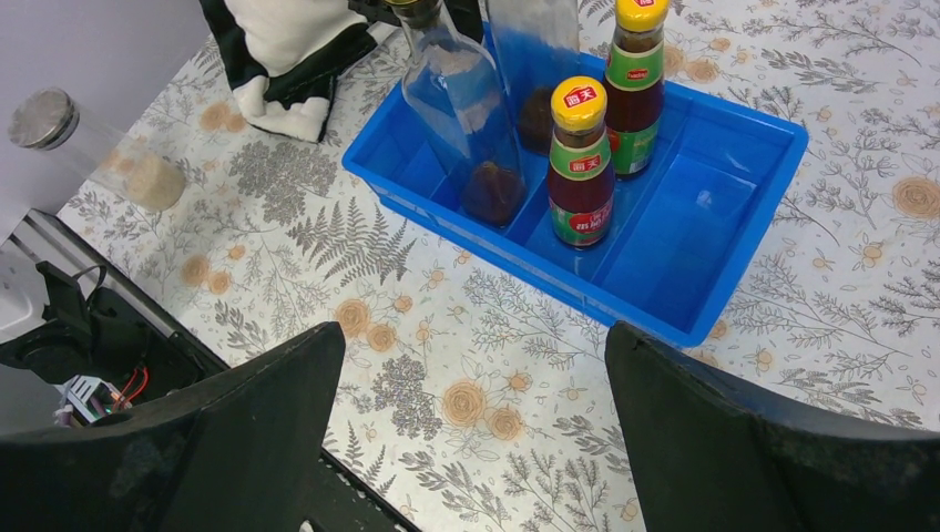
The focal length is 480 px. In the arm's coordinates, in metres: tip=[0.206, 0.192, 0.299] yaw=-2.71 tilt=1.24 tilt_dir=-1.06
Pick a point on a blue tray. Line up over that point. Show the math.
Blue tray: at (654, 279)
Spot straight below the gripper: (553, 407)
Error right in the image ≈ 0.097 m
Error up in the image ≈ 0.108 m
Image right, in the arm's axes = (cos(yaw), sin(yaw)) = (cos(-2.71), sin(-2.71)) = (-0.908, -0.418)
Image up, in the arm's axes = (-sin(yaw), cos(yaw)) = (0.418, -0.908)
Move = error right × image right + error up × image up = 0.097 × (-0.908, -0.418) + 0.108 × (0.418, -0.908) = (-0.043, -0.139) m
New position = tip + move = (0.206, 0.192) + (-0.043, -0.139) = (0.163, 0.053) m
Distance to move = √((-0.043)² + (-0.139)²) = 0.145 m
Lined up already (within 0.02 m)? 0.145 ≥ 0.02, so no
